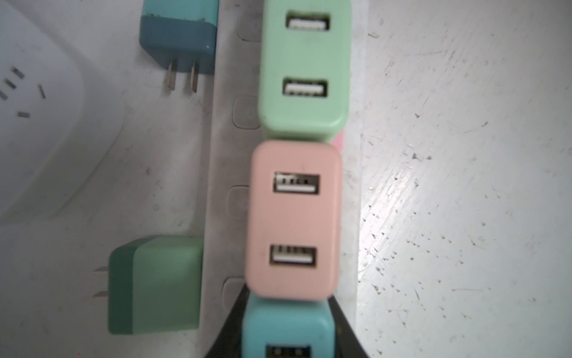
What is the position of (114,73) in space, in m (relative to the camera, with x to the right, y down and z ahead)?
(-0.109, -0.060, 0.129)

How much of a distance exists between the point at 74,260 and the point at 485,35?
30.1 cm

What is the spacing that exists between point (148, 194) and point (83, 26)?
10.9cm

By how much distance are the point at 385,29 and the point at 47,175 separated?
0.691ft

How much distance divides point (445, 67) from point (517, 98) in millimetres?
53

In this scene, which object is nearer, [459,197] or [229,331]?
[229,331]

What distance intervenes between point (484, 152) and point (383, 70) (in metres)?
0.084

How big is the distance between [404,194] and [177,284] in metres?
0.142

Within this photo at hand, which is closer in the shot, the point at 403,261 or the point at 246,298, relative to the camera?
the point at 246,298

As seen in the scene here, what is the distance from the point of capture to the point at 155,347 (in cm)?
12.5

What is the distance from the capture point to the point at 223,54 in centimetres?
10.0

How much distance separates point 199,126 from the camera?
129 millimetres

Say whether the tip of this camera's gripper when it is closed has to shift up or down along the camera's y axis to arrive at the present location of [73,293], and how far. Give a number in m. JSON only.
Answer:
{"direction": "down", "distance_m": 0.018}

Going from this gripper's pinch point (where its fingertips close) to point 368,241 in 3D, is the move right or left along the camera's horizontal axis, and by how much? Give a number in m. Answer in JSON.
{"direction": "right", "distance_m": 0.055}

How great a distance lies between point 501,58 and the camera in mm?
135

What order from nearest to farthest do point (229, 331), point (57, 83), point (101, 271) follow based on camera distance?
point (229, 331) < point (57, 83) < point (101, 271)

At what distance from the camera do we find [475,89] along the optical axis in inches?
5.28

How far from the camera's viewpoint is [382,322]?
0.423ft

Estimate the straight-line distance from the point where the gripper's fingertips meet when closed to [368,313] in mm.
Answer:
72

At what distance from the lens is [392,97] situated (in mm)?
132

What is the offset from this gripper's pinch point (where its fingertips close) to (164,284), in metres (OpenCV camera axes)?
(-0.060, 0.001, 0.007)

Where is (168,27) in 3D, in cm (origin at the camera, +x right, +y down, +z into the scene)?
(-6.1, -7.2, 10.5)

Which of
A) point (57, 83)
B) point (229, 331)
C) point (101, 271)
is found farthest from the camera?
point (101, 271)

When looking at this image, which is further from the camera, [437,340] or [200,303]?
[437,340]

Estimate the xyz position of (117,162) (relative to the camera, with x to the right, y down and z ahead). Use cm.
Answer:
(-10.6, -0.7, 12.7)

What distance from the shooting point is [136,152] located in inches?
5.03

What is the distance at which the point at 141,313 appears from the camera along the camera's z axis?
10.0cm
